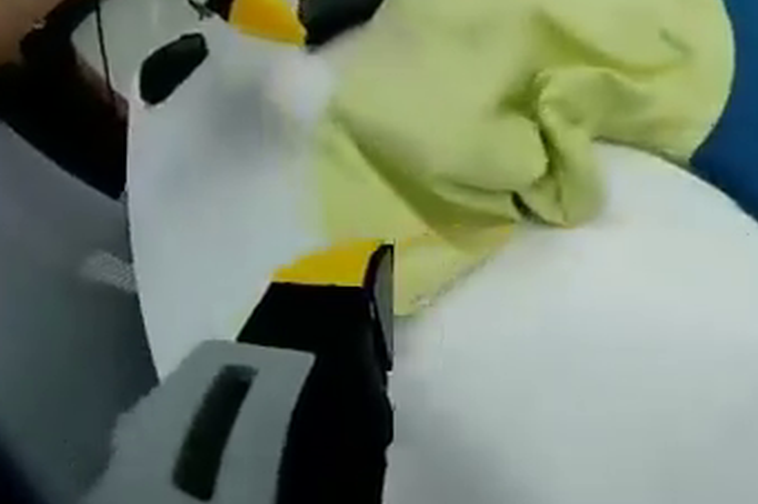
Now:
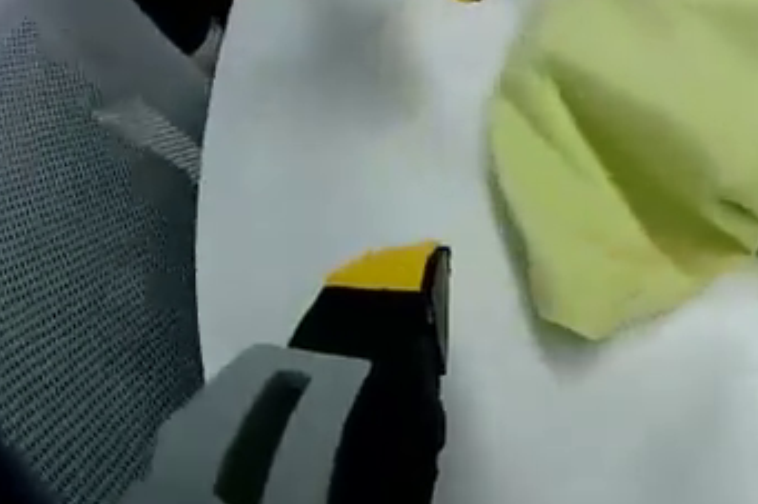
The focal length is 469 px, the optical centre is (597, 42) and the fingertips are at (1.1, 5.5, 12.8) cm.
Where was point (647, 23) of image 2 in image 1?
[422, 55]
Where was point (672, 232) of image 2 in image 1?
[447, 218]
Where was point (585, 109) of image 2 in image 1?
[366, 141]
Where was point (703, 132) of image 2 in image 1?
[455, 134]
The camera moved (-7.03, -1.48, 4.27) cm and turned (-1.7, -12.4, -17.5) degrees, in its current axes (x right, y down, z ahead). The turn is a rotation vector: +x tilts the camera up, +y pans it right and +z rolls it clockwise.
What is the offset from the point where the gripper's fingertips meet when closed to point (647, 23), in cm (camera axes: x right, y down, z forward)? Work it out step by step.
Match in image 1: (422, 55)
Lens distortion: too large to triangulate
Depth by eye ≈ 22.1 cm
Right of the camera = (x − centre x) × depth / focal length = (647 − 597) × 22.1 / 469 = 2.4 cm
Down from the camera = (y − centre y) × depth / focal length = (23 − 42) × 22.1 / 469 = -0.9 cm
Offset = (right, down, depth) − fingertips = (2.4, -0.9, 22.1) − (1.1, 5.5, 12.8) = (1.3, -6.4, 9.3) cm
Between the fingers? no
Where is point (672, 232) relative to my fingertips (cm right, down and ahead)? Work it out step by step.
Match in image 1: (447, 218)
Lens distortion: too large to triangulate
Depth by eye ≈ 15.6 cm
Right of the camera ≈ 2.7 cm
Down from the camera ≈ 6.8 cm
Offset = (right, down, depth) − fingertips = (2.7, 6.8, 15.6) − (1.1, 5.5, 12.8) = (1.6, 1.3, 2.8) cm
Between the fingers? no
